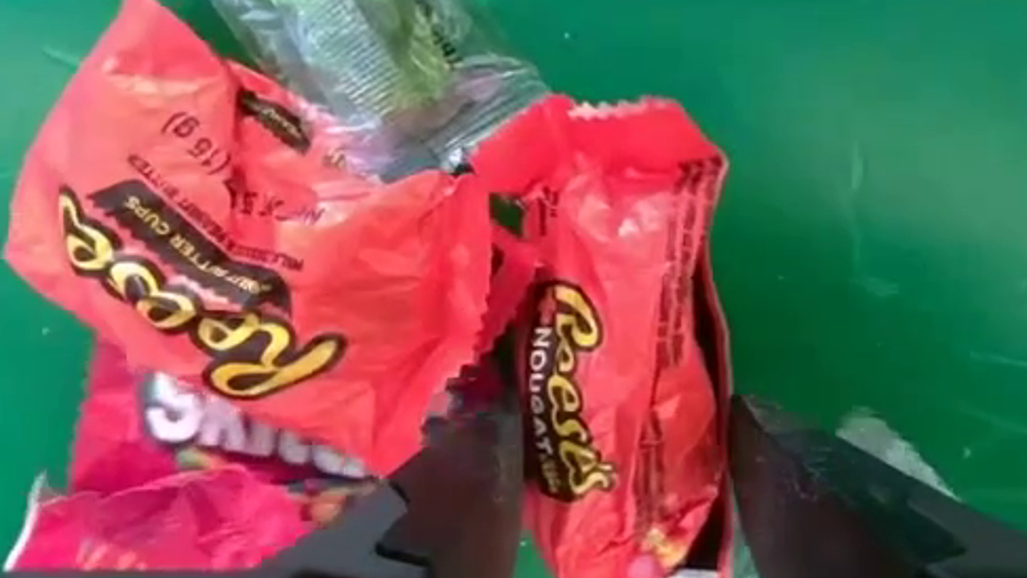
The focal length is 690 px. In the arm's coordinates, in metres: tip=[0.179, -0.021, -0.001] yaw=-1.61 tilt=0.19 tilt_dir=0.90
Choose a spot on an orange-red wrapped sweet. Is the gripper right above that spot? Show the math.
Orange-red wrapped sweet: at (614, 414)
Spot straight below the gripper: (645, 434)
Offset right in the image ≈ -0.003 m
Offset up in the image ≈ 0.009 m
Image right, in the arm's axes = (cos(yaw), sin(yaw)) = (cos(-1.61), sin(-1.61)) = (-0.039, -0.999)
Image up, in the arm's axes = (-sin(yaw), cos(yaw)) = (0.999, -0.039)
Move = offset right × image right + offset up × image up = -0.003 × (-0.039, -0.999) + 0.009 × (0.999, -0.039) = (0.009, 0.003) m
New position = tip + move = (0.179, -0.021) + (0.009, 0.003) = (0.188, -0.018) m
Distance to move = √(0.009² + 0.003²) = 0.009 m
Lined up (within 0.02 m)? 0.009 < 0.02, so yes
